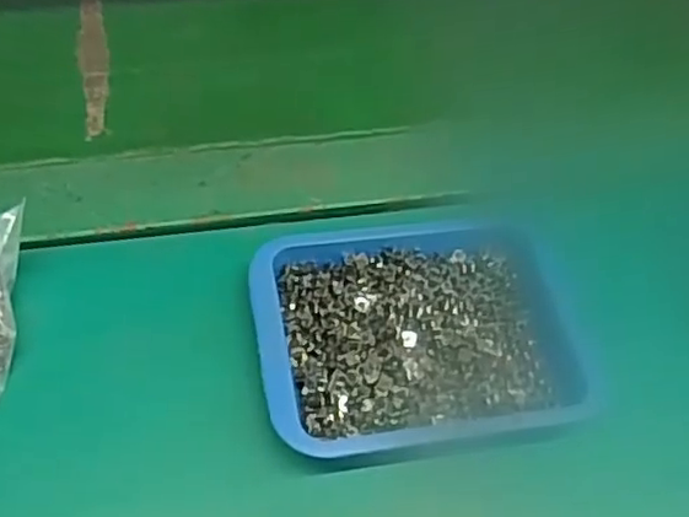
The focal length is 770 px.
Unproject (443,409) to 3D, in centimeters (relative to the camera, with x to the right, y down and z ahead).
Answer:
(4.6, 7.1, 36.4)

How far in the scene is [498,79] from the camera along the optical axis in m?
0.534

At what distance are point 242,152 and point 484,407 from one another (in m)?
0.198

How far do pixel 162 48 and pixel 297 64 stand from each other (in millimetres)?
88

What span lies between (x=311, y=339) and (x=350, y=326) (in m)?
0.020

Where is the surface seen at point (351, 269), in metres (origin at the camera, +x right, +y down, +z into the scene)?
(0.004, 0.006, 0.399)

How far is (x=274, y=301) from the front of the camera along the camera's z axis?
1.223 ft

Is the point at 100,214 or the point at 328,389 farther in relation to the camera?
the point at 100,214

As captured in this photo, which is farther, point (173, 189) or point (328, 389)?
point (173, 189)

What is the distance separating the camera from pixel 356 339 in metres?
0.368

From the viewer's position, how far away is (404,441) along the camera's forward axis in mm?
339

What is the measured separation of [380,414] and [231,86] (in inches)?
9.70

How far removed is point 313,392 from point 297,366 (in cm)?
1.5

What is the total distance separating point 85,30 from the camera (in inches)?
19.71

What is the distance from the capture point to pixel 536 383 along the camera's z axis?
38.1 centimetres

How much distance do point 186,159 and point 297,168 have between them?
0.211 feet

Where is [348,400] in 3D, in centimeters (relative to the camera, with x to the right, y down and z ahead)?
(0.2, 6.6, 35.7)

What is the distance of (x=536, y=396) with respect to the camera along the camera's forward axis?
0.376 meters

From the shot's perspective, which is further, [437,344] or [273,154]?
[273,154]

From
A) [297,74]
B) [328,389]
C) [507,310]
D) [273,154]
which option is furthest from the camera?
[297,74]

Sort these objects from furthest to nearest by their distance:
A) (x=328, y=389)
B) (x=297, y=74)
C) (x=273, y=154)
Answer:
1. (x=297, y=74)
2. (x=273, y=154)
3. (x=328, y=389)

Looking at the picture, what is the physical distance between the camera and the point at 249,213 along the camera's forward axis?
41.9cm

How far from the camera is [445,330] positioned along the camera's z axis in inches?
15.03
